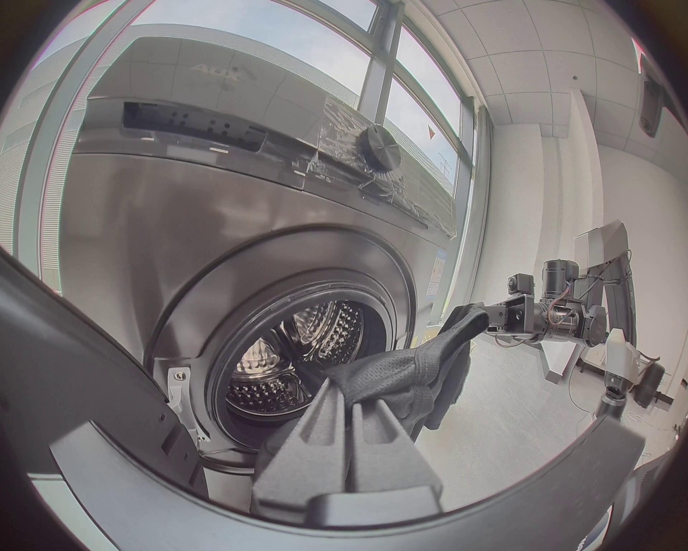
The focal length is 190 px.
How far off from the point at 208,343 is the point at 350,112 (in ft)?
0.942

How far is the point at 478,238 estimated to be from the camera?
5.917 feet

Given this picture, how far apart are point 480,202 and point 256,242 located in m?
2.418

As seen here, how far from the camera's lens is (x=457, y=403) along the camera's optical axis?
2.569ft

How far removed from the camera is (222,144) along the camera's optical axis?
0.353 feet

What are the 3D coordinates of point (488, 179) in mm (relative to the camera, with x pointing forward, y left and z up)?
(1716, -1745, 1152)

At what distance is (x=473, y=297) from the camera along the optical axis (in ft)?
6.403

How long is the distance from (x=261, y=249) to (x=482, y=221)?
2.408m

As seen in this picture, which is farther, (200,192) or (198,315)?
(198,315)

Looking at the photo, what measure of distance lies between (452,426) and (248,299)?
100.9 centimetres

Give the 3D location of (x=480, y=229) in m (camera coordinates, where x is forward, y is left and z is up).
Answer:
(1.792, -1.560, 0.518)

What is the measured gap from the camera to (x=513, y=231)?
1.609 m

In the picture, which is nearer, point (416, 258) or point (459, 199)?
point (416, 258)

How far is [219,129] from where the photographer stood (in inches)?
4.01

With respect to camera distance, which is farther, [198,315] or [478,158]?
[478,158]

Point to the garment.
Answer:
[409, 373]

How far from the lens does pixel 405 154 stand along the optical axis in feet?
0.784

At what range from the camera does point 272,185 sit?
0.142 metres
